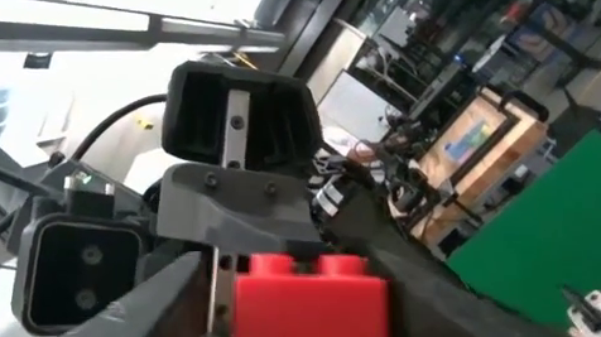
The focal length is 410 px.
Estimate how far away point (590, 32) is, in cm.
370.3
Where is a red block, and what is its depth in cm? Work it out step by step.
Location: (311, 318)
Endpoints: (234, 313), (386, 313)
Span in the image = 386 - 234 = 152 px
Physical span ~ 3.3 cm
Depth = focal length * physical span / span in the image = 410 * 3.3 / 152 = 8.9 cm
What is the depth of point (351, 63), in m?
4.069
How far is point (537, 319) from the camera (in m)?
1.334
